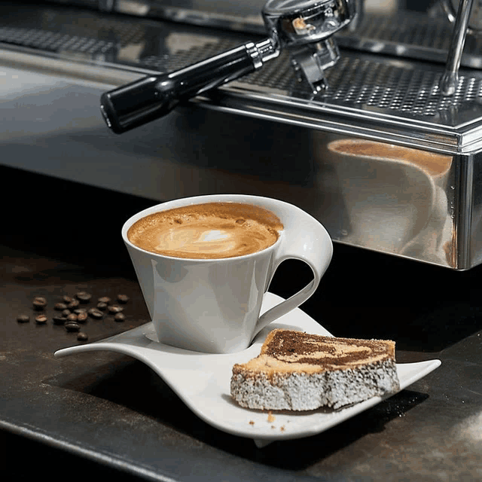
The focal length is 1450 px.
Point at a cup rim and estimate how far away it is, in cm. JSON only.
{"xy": [195, 202], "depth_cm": 88.0}
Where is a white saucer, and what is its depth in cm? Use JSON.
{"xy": [215, 380], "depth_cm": 81.3}
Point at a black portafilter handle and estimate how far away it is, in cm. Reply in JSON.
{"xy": [178, 86], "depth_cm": 95.8}
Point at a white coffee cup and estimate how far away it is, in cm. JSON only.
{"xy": [224, 282], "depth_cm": 81.7}
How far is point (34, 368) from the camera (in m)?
0.877
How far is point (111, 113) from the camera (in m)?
0.949
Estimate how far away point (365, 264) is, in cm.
104.7
